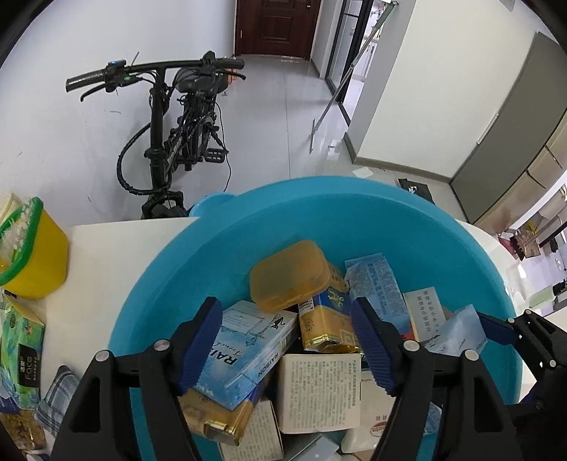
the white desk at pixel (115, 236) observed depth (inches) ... 9.0
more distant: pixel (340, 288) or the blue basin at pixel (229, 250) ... pixel (340, 288)
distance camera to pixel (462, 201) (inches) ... 54.9
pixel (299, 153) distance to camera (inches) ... 57.8
